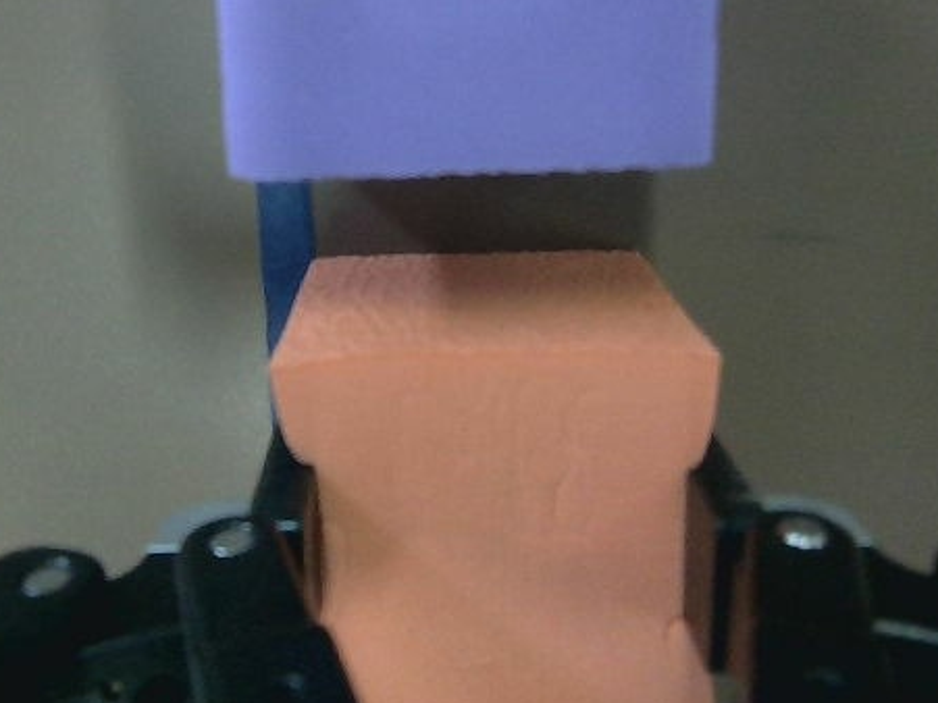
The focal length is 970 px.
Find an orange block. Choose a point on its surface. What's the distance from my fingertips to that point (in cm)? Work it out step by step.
Where the fingertips would meet: pixel (490, 449), depth ~ 15.9 cm
Orange block: pixel (498, 414), depth ~ 13.4 cm
Ahead = object depth - fingertip depth = 13.4 - 15.9 = -2.5 cm
Right of the fingertips ~ -0.1 cm
Down from the fingertips ~ -1.1 cm
Straight-line distance = sqrt(ahead**2 + right**2 + down**2) = sqrt((-2.5)**2 + (-0.1)**2 + (-1.1)**2) = 2.7 cm
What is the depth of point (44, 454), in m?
0.192
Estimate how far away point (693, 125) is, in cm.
11.6
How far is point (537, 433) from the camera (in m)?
0.135
